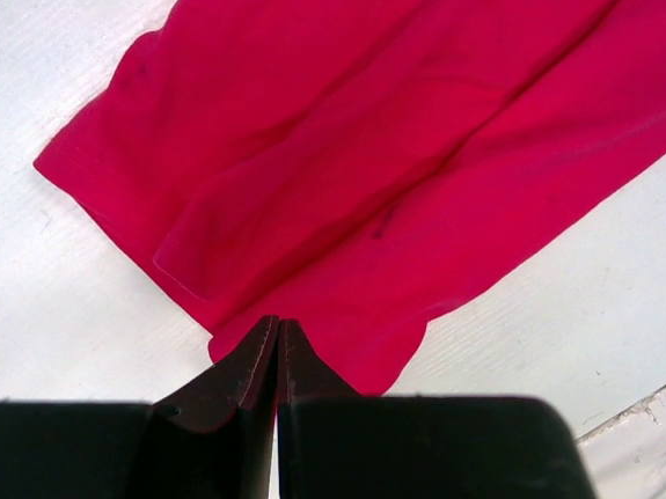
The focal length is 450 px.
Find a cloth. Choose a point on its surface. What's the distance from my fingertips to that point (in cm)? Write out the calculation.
Where the fingertips would meet: at (280, 326), depth ≈ 14.9 cm
Cloth: at (338, 162), depth ≈ 21.9 cm
Forward = object depth - fingertip depth = 21.9 - 14.9 = 7.0 cm
Right of the fingertips ≈ 2.6 cm
Down from the fingertips ≈ -7.1 cm
Distance = √(forward² + right² + down²) = √(7.0² + 2.6² + (-7.1)²) = 10.3 cm
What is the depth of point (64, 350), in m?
0.250
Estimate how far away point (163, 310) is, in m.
0.247
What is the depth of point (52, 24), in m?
0.196
